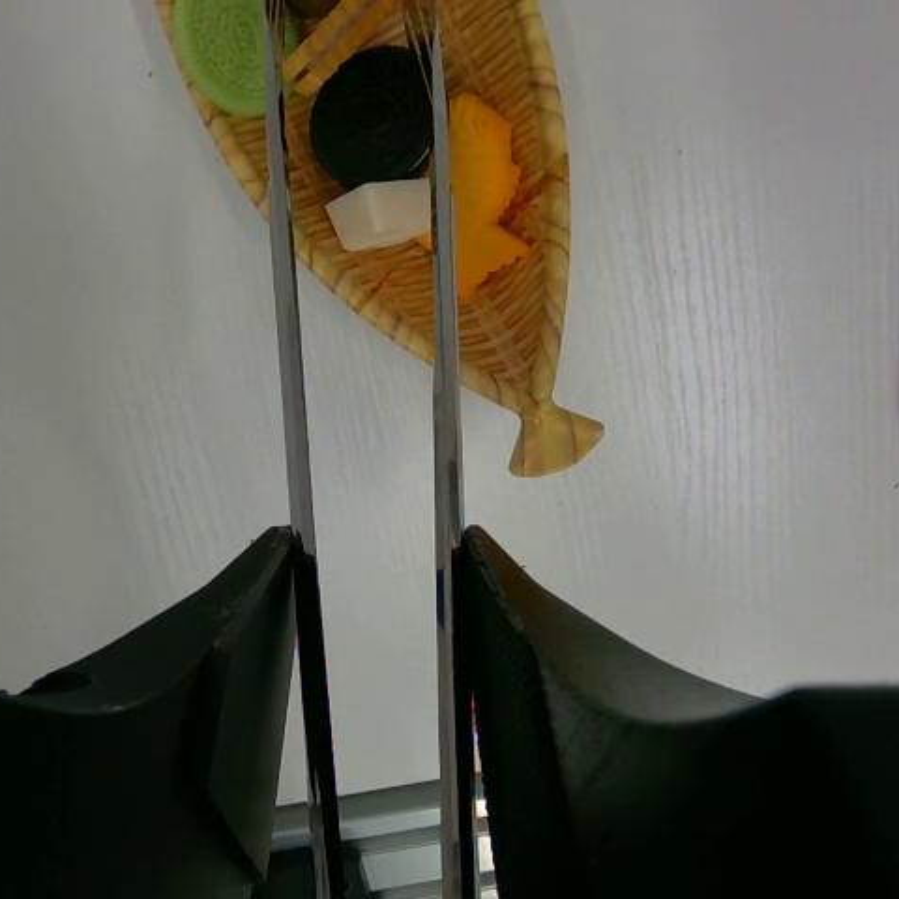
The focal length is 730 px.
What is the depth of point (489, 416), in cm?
28.3
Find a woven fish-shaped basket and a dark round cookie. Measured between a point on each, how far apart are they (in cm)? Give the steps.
Woven fish-shaped basket: at (497, 38), depth ~ 22.7 cm
Dark round cookie: at (371, 111), depth ~ 22.7 cm
Offset in the image plane ~ 4.6 cm
Depth offset = 22.7 - 22.7 = 0.0 cm
Straight-line distance = sqrt(offset in the image plane**2 + depth offset**2) = sqrt(4.6**2 + 0.0**2) = 4.6 cm
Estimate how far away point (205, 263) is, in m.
0.269
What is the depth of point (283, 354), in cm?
27.5
